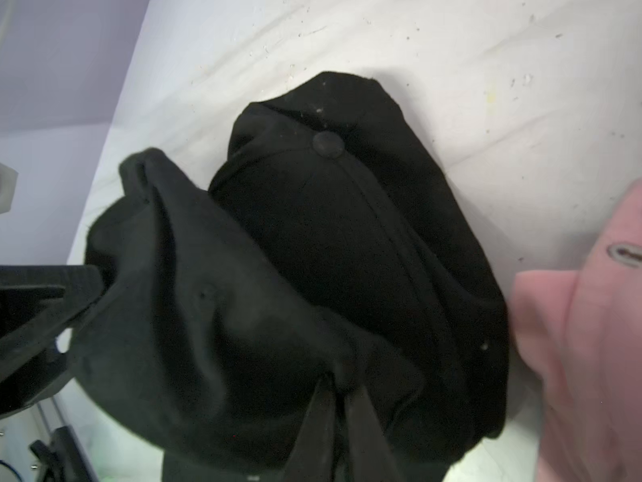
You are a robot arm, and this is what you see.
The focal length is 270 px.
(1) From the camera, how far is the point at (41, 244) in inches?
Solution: 17.8 inches
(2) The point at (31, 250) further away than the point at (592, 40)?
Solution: Yes
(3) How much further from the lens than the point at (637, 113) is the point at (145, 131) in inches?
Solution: 10.5 inches
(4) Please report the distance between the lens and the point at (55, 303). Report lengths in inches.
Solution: 5.3 inches
